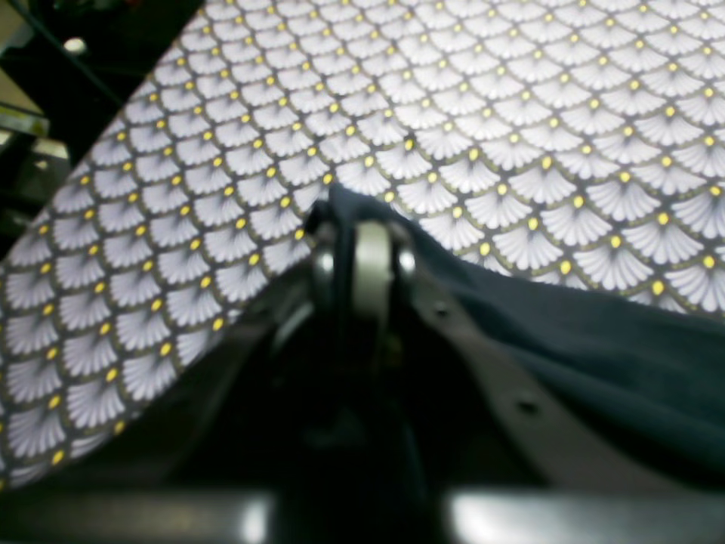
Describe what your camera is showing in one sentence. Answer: A dark, blurry gripper is in front of a piece of dark cloth, which lies on a surface covered in a pale scallop pattern with yellow dots.
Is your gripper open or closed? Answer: It looks closed, with its fingertips together at the dark cloth.
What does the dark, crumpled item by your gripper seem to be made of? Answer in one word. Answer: Fabric
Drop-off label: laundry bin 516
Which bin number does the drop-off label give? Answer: Laundry bin 516
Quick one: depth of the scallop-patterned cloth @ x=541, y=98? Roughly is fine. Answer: 256 mm.
